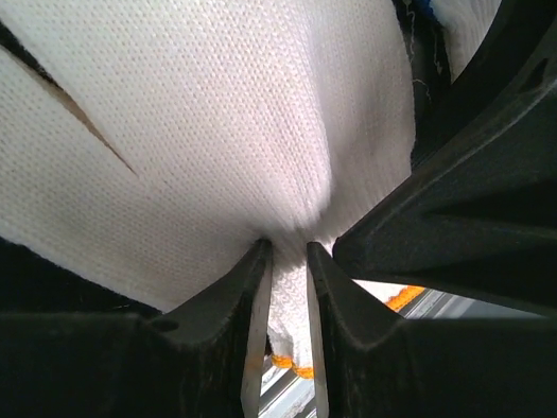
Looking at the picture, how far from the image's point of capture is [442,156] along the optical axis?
0.111m

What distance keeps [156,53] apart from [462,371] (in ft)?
0.330

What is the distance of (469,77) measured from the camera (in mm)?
145

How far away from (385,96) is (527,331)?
134mm

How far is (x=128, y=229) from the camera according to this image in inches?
4.59

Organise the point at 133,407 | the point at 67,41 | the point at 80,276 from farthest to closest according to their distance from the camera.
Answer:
the point at 80,276 → the point at 67,41 → the point at 133,407

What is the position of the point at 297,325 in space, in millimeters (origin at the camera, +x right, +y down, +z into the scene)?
(8, 45, 163)

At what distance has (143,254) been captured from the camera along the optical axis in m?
0.121

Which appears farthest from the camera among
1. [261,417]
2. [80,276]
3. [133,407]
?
[261,417]

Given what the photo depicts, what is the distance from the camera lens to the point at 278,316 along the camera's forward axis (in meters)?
0.158

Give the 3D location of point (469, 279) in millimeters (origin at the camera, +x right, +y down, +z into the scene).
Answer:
(56, 21, 121)

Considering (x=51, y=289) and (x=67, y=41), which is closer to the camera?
(x=67, y=41)

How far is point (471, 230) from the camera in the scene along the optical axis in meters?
0.116

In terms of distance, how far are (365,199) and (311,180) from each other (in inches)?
1.35

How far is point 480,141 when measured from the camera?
0.102 meters

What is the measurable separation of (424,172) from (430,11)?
78 mm

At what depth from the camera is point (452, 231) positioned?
11.8cm

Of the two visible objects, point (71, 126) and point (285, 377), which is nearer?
point (71, 126)

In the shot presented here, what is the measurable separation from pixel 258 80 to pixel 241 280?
0.058 metres

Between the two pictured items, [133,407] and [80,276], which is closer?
[133,407]

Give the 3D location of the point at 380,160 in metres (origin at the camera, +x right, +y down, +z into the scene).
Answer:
(0.041, -0.019, 0.165)

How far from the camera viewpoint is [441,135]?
0.509 ft

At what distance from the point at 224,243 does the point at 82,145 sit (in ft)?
0.169
